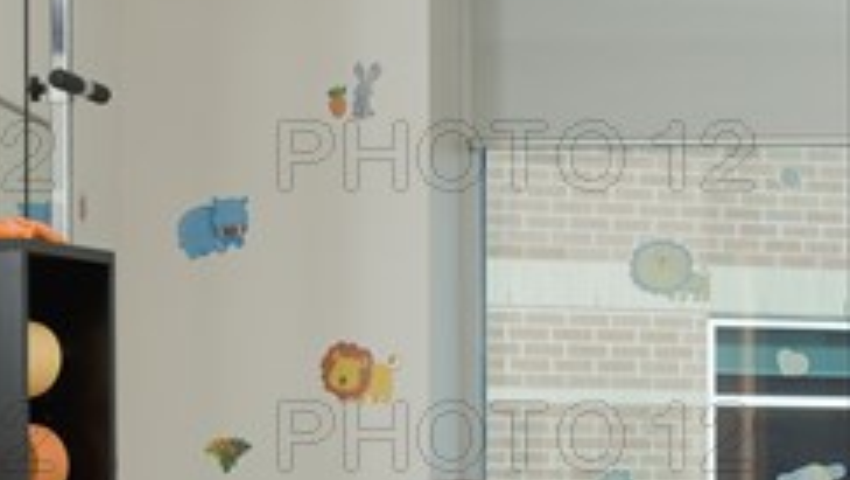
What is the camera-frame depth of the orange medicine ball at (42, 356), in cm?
460.9
